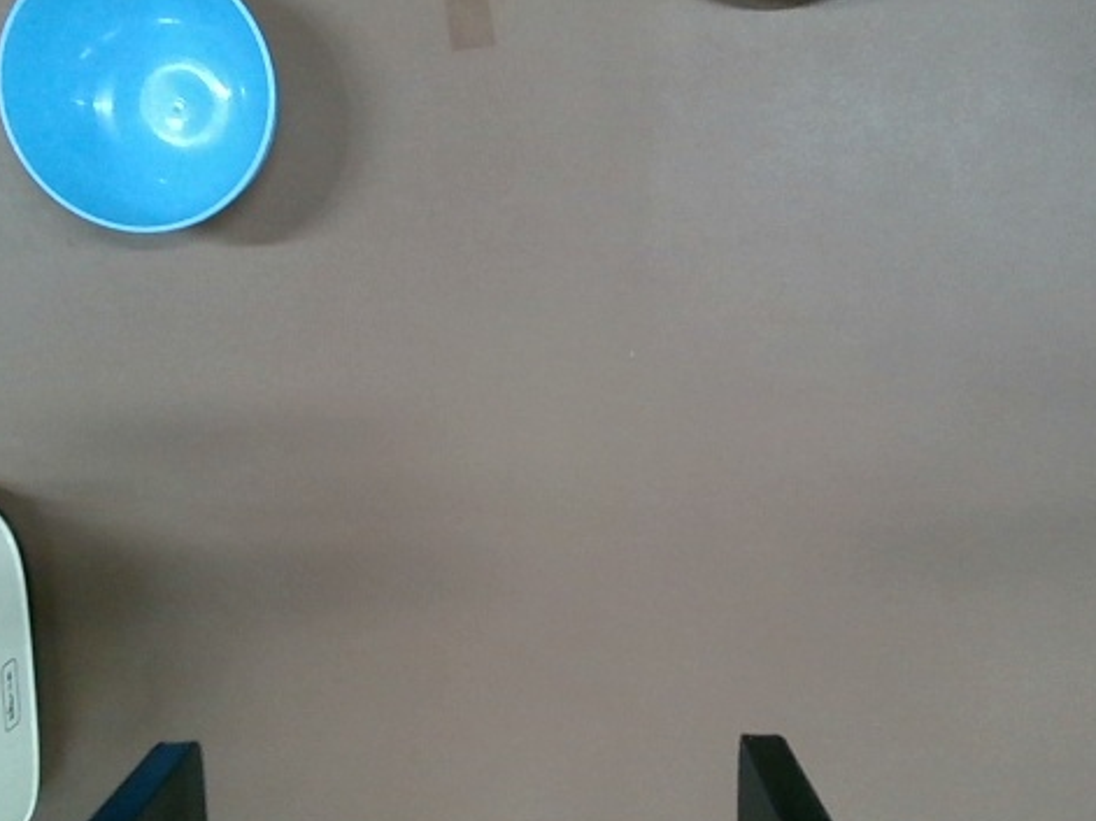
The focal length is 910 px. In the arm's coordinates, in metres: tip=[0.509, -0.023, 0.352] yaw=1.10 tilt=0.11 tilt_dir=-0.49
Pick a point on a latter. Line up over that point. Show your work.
Latter: pixel (138, 87)
Spot straight below the gripper: (515, 402)
Gap right in the image ≈ -0.198 m
Gap up in the image ≈ 0.177 m
Image right, in the arm's axes = (cos(yaw), sin(yaw)) = (cos(1.10), sin(1.10)) = (0.454, 0.891)
Image up, in the arm's axes = (-sin(yaw), cos(yaw)) = (-0.891, 0.454)
Move = gap right * image right + gap up * image up = -0.198 * (0.454, 0.891) + 0.177 * (-0.891, 0.454) = (-0.248, -0.096) m
New position = tip + move = (0.509, -0.023) + (-0.248, -0.096) = (0.261, -0.119) m
Distance to move = sqrt((-0.248)^2 + (-0.096)^2) = 0.266 m
Lined up before the move (within 0.02 m)? 0.266 >= 0.02, so no
